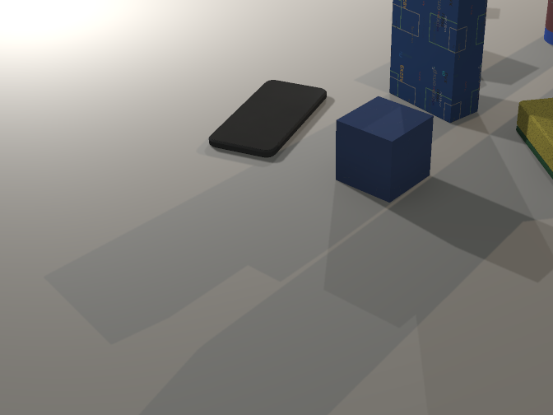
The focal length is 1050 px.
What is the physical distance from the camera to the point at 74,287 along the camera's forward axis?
83.5cm

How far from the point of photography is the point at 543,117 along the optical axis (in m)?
0.99

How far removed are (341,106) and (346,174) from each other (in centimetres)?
15.7

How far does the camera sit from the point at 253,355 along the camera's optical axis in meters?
0.76

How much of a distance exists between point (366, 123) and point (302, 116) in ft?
0.46

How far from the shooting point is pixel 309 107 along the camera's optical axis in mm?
1071

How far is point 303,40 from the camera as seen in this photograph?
123.5 cm

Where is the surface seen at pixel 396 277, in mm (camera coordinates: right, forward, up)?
(96, 836, -56)

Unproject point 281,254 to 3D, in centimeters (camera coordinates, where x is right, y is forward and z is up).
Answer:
(0.4, 86.7, -3.9)

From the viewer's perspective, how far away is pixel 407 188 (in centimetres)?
94.5

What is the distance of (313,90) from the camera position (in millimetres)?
1105

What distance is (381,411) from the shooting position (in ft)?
2.32

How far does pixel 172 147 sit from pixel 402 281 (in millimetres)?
302

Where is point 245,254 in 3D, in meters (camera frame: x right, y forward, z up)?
(-0.026, 0.868, -0.039)

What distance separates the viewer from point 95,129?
3.474 ft

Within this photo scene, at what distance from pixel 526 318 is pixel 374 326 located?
11.5 cm
